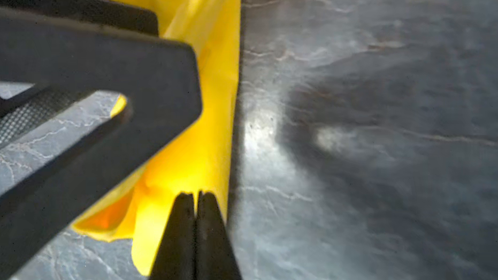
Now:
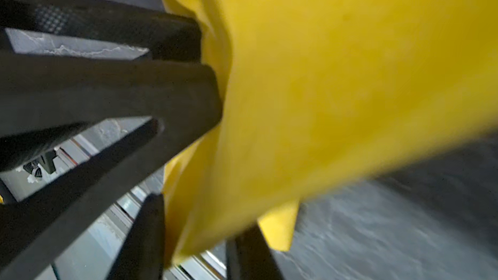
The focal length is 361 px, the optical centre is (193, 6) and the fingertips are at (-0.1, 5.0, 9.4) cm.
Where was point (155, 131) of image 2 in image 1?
[121, 120]
